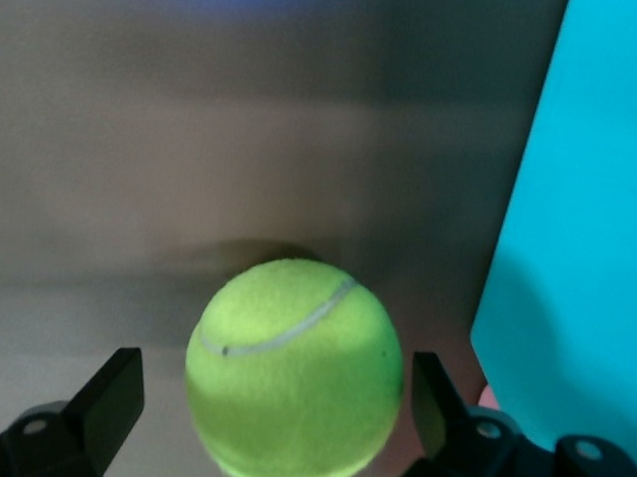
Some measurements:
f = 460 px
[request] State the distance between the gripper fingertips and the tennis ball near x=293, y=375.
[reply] 43mm from the fingertips.
